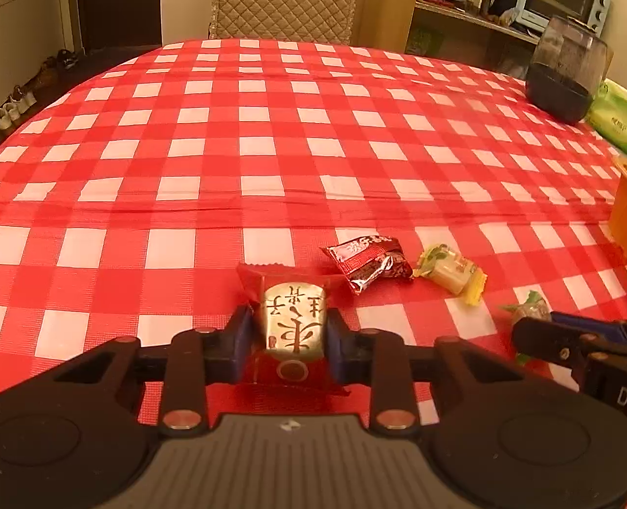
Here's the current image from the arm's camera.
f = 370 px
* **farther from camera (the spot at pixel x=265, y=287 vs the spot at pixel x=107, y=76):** the spot at pixel x=107, y=76
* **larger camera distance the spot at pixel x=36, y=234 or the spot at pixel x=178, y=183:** the spot at pixel x=178, y=183
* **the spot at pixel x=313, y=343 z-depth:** 12.8 cm
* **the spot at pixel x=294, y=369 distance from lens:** 13.0 cm
